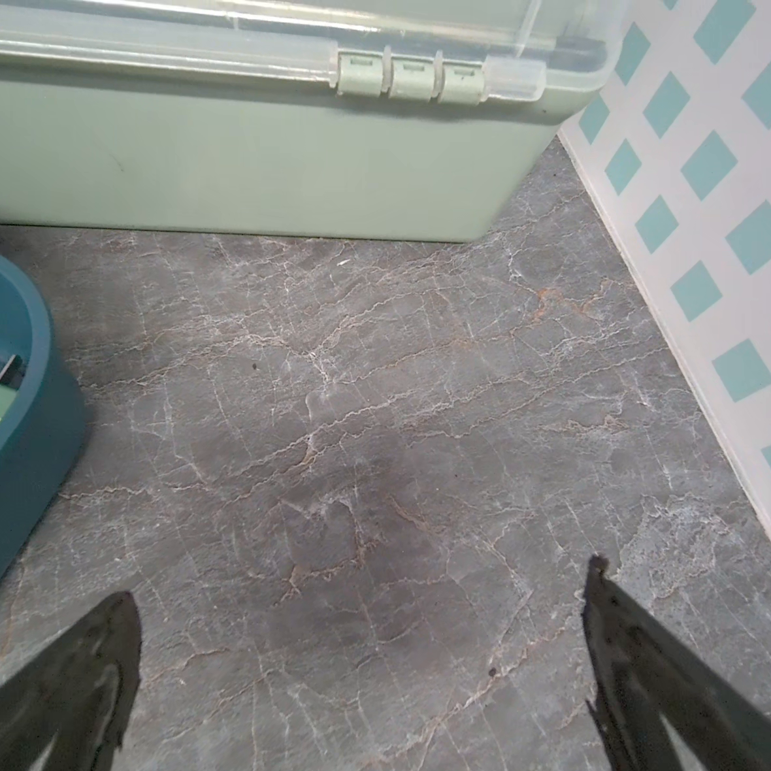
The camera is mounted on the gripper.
the move, not forward, that aims the claw at the blue tray @ (46, 352)?
(A) 10.8 cm to the right / 3.0 cm up
(B) 10.8 cm to the left / 3.0 cm down
(C) 10.8 cm to the left / 3.0 cm up
(D) 10.8 cm to the right / 3.0 cm down
C
Forward gap along the gripper's pointing direction between gripper tips and the blue tray @ (46, 352)?
(A) 7.6 cm
(B) 28.3 cm
(C) 18.3 cm
(D) 11.8 cm
A
